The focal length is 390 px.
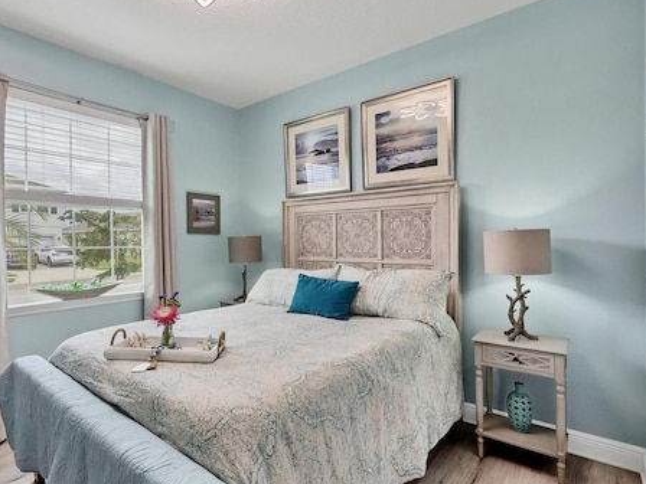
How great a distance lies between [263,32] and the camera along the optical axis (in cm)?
274

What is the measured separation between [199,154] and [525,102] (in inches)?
110

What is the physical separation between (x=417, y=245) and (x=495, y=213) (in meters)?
0.55

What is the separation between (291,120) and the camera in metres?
3.82

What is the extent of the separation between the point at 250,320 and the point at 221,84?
2348 mm

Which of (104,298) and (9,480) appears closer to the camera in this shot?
(9,480)

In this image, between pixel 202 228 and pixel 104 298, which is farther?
pixel 202 228

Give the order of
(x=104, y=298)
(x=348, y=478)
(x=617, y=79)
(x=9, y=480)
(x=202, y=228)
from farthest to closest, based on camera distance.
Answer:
(x=202, y=228)
(x=104, y=298)
(x=617, y=79)
(x=9, y=480)
(x=348, y=478)

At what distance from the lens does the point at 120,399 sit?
142cm

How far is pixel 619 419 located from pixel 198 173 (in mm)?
3643

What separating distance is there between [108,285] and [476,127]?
3.09 metres

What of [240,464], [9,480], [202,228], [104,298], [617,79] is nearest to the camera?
[240,464]

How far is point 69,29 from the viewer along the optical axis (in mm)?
2500

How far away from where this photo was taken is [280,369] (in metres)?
1.57

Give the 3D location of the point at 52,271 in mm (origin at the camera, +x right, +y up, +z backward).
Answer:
(-2093, -229, -2759)

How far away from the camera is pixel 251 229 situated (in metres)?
4.17

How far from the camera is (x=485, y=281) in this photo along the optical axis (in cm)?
281

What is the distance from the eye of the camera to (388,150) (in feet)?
10.5

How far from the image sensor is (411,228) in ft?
9.92

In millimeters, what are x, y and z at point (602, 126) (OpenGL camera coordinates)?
(1572, 665, -2443)

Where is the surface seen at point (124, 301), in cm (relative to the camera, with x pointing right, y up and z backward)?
(-171, -51, -314)

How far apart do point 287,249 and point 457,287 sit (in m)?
1.58

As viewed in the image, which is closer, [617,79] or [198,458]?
[198,458]
